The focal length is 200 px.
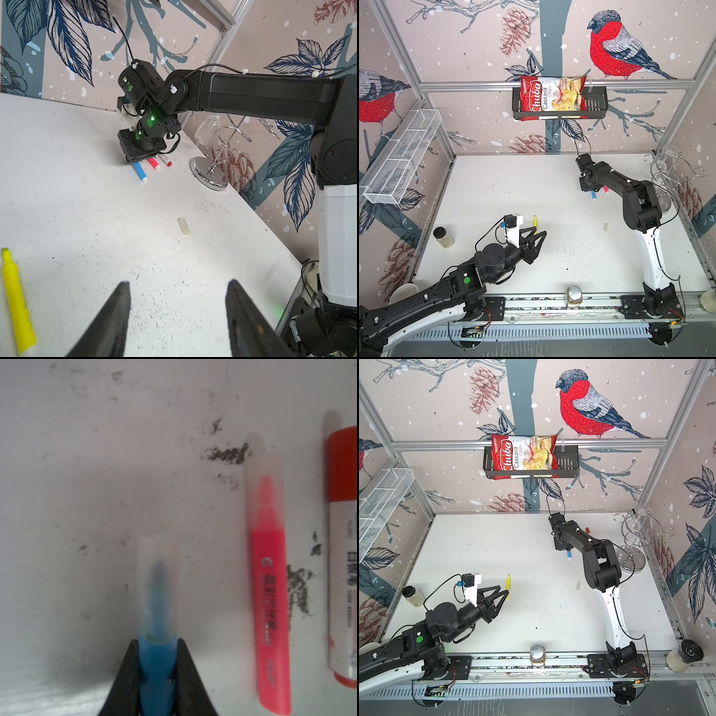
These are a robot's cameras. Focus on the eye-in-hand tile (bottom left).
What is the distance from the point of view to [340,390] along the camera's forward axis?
132 millimetres

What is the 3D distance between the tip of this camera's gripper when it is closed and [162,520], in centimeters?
5.7

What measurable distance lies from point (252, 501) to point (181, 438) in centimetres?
4.9

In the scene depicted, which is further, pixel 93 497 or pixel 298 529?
pixel 298 529

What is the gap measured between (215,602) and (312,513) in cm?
7.9

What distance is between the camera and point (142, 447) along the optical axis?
9.1 cm

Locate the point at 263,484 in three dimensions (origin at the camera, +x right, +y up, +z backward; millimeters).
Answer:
(45, 27, -113)

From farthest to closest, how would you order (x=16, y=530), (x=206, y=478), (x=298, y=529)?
(x=298, y=529) → (x=206, y=478) → (x=16, y=530)

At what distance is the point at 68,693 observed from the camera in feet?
0.28

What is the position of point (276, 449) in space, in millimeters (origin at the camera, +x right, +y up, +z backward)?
(53, 46, -117)

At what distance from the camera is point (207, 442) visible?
0.338 ft

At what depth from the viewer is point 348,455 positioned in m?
0.12

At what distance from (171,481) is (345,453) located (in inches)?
3.95

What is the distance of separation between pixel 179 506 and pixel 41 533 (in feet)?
0.21

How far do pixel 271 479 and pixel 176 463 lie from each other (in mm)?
54

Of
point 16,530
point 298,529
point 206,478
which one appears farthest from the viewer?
point 298,529

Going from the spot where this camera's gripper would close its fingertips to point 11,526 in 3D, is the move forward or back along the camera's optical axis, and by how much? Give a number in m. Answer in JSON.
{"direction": "back", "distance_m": 0.021}

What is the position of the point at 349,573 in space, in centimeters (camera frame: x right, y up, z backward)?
(9.7, -1.9, -12.6)

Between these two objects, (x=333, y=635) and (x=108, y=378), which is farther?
(x=333, y=635)

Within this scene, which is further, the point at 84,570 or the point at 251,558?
the point at 251,558

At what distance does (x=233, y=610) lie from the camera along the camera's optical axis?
11.5cm

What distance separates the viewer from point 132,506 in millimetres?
91

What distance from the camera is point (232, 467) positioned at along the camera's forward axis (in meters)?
0.11

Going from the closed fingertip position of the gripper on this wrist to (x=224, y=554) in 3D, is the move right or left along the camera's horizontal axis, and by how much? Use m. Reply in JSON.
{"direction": "right", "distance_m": 0.036}

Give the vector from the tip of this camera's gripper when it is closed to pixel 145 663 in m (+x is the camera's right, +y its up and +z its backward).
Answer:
(-0.001, 0.004, 0.019)

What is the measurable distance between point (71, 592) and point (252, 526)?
0.10m

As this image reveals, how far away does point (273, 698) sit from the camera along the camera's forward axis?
0.11 m
